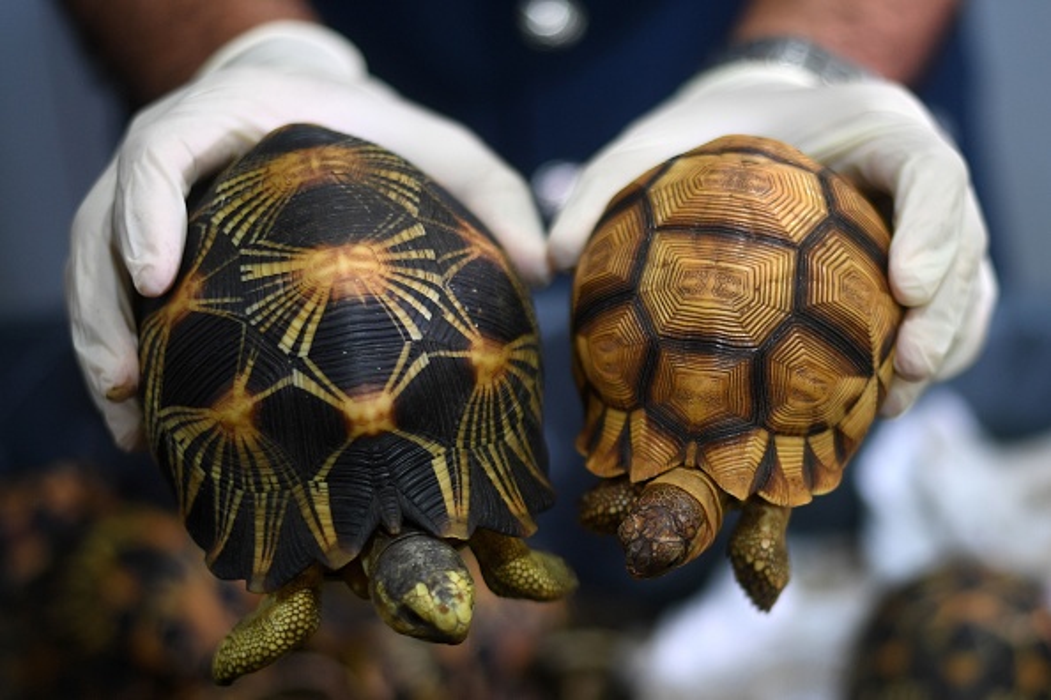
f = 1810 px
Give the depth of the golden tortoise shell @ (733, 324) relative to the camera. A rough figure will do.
approx. 55 cm
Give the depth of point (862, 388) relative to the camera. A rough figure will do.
approx. 56 cm
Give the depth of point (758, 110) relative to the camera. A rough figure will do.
approx. 67 cm
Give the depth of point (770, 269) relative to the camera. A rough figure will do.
approx. 55 cm
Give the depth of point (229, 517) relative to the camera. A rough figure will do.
approx. 55 cm
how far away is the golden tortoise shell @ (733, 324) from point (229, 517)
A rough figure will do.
approx. 16 cm
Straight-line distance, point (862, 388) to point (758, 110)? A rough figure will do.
approx. 15 cm
